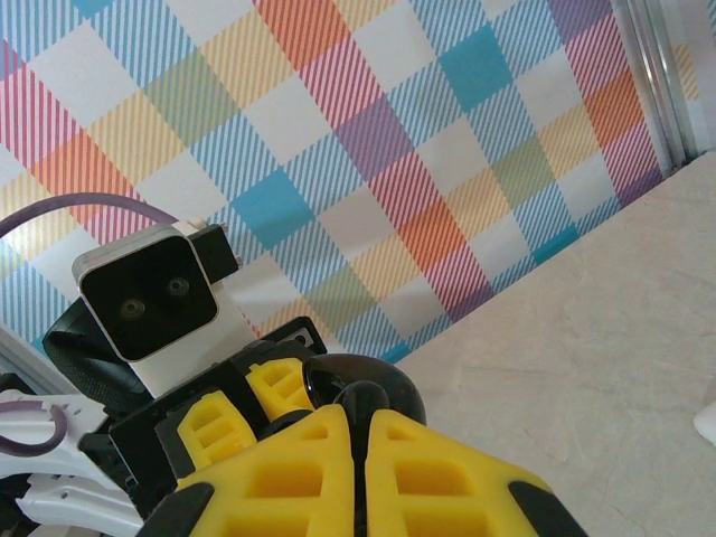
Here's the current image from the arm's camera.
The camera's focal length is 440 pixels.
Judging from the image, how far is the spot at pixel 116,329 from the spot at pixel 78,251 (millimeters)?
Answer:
~518 millimeters
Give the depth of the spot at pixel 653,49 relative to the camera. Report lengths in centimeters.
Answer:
~64 centimeters
